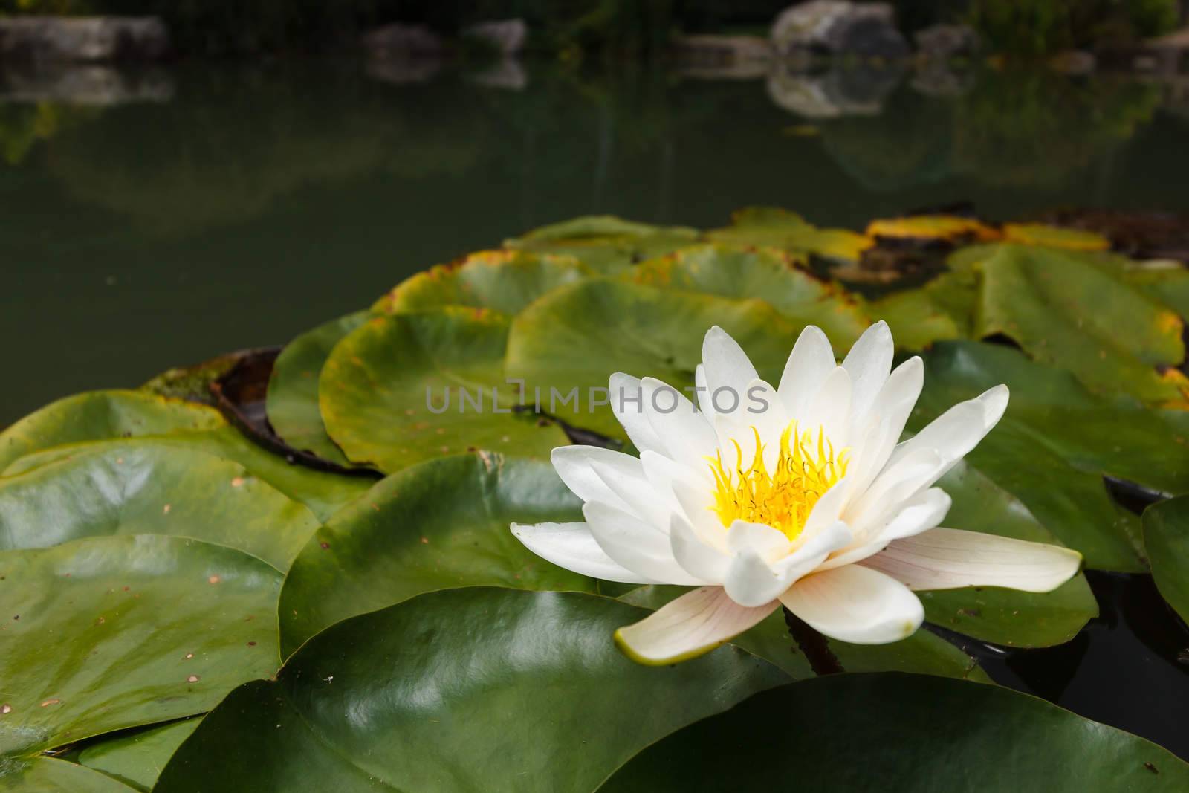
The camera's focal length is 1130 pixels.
Tell me how long the white water lily flower is, end to end. Report lengths in centimetres.
Answer:
approx. 12.7 centimetres
Please report the distance between the lens and the white water lily flower. Report lengths in centimetres.
Answer:
approx. 26.0 centimetres
